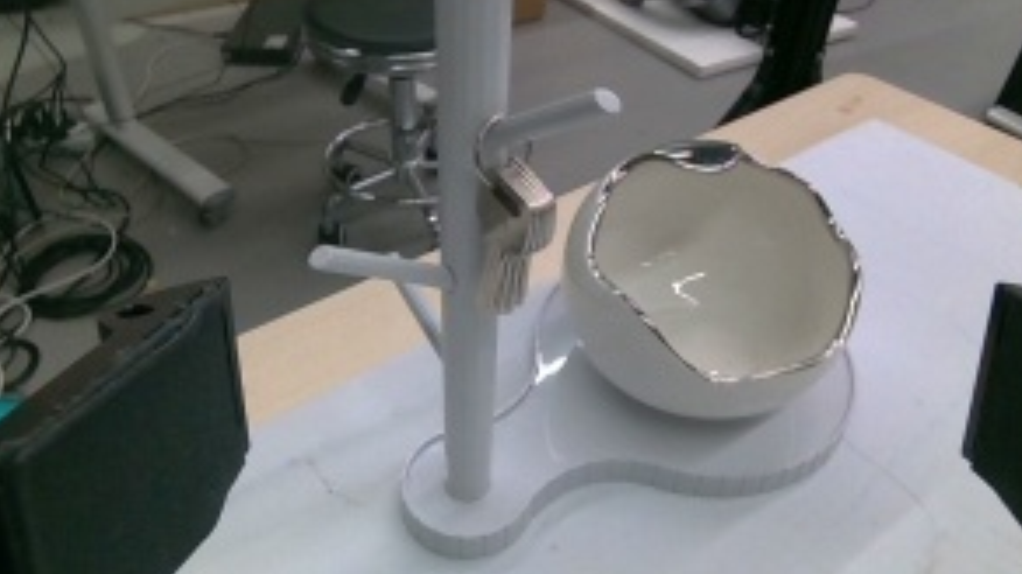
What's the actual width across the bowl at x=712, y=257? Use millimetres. About 128 millimetres.
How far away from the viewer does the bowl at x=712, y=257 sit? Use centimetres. I'd estimate 40.2 centimetres.
